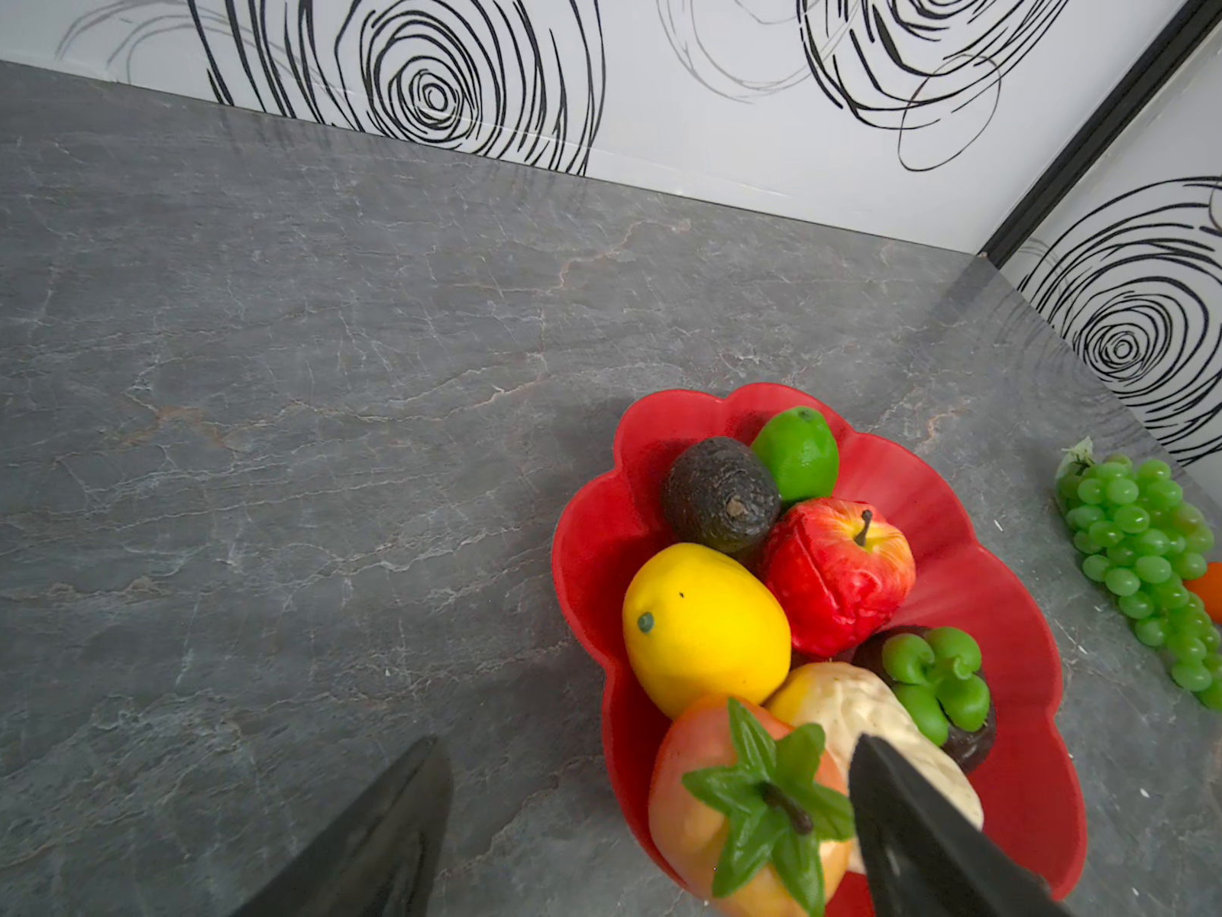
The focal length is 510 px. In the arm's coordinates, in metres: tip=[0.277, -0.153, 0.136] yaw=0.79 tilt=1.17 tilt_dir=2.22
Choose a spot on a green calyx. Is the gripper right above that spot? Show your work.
Green calyx: at (935, 663)
Going straight down, the gripper lands at: (533, 839)
Gap right in the picture ≈ 0.153 m
Gap up in the picture ≈ 0.056 m
Picture right, in the arm's axes = (cos(yaw), sin(yaw)) = (cos(0.79), sin(0.79)) = (0.704, 0.710)
Picture up, in the arm's axes = (-sin(yaw), cos(yaw)) = (-0.710, 0.704)
Move = gap right · picture right + gap up · picture up = 0.153 · (0.704, 0.710) + 0.056 · (-0.710, 0.704) = (0.068, 0.148) m
Goal = tip + move = (0.277, -0.153) + (0.068, 0.148) = (0.345, -0.005) m
Distance to move = √(0.068² + 0.148²) = 0.163 m
Lined up (within 0.02 m)? 0.163 ≥ 0.02, so no
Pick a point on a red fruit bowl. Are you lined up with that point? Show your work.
Red fruit bowl: at (614, 529)
Going straight down, the gripper lands at: (533, 839)
Gap right in the picture ≈ 0.017 m
Gap up in the picture ≈ 0.111 m
Picture right, in the arm's axes = (cos(yaw), sin(yaw)) = (cos(0.79), sin(0.79)) = (0.704, 0.710)
Picture up, in the arm's axes = (-sin(yaw), cos(yaw)) = (-0.710, 0.704)
Move = gap right · picture right + gap up · picture up = 0.017 · (0.704, 0.710) + 0.111 · (-0.710, 0.704) = (-0.067, 0.090) m
Goal = tip + move = (0.277, -0.153) + (-0.067, 0.090) = (0.210, -0.063) m
Distance to move = √((-0.067)² + 0.090²) = 0.112 m
Lined up (within 0.02 m)? 0.112 ≥ 0.02, so no
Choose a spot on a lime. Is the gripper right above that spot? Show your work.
Lime: at (797, 450)
Going straight down, the gripper lands at: (533, 839)
Gap right in the picture ≈ 0.106 m
Gap up in the picture ≈ 0.154 m
Picture right, in the arm's axes = (cos(yaw), sin(yaw)) = (cos(0.79), sin(0.79)) = (0.704, 0.710)
Picture up, in the arm's axes = (-sin(yaw), cos(yaw)) = (-0.710, 0.704)
Move = gap right · picture right + gap up · picture up = 0.106 · (0.704, 0.710) + 0.154 · (-0.710, 0.704) = (-0.035, 0.184) m
Goal = tip + move = (0.277, -0.153) + (-0.035, 0.184) = (0.242, 0.031) m
Distance to move = √((-0.035)² + 0.184²) = 0.187 m
Lined up (within 0.02 m)? 0.187 ≥ 0.02, so no
